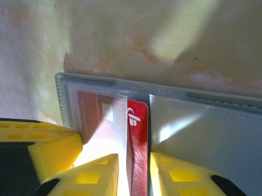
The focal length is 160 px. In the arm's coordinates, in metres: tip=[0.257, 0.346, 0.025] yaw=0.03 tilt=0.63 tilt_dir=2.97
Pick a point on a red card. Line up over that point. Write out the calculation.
Red card: pixel (137, 135)
Where the gripper would land: (139, 157)
Error right in the image ≈ -0.001 m
Error up in the image ≈ 0.016 m
Image right, in the arm's axes = (cos(yaw), sin(yaw)) = (cos(0.03), sin(0.03)) = (1.000, 0.030)
Image up, in the arm's axes = (-sin(yaw), cos(yaw)) = (-0.030, 1.000)
Move = error right * image right + error up * image up = -0.001 * (1.000, 0.030) + 0.016 * (-0.030, 1.000) = (-0.001, 0.016) m
Target = tip + move = (0.257, 0.346) + (-0.001, 0.016) = (0.256, 0.362) m
Distance to move = sqrt((-0.001)^2 + 0.016^2) = 0.016 m
Lined up before the move (within 0.02 m)? 0.016 < 0.02, so yes
